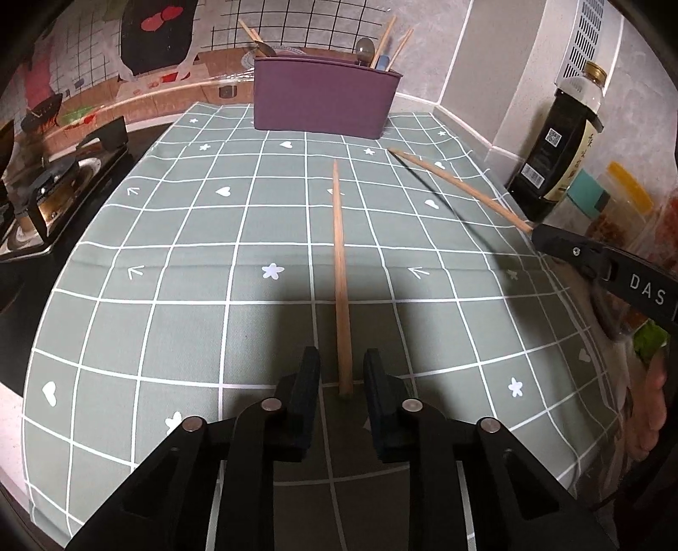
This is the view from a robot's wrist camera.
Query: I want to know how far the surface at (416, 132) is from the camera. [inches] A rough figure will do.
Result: The surface at (416, 132) sits about 14in away.
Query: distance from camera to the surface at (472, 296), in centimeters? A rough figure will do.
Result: The depth is 17cm.
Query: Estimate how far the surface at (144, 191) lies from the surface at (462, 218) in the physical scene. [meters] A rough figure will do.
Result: It comes to 0.32m.
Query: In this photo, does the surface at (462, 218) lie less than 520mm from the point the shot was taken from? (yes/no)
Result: yes
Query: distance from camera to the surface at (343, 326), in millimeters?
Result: Estimated at 143mm.
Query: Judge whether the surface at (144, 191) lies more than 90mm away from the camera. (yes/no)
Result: yes
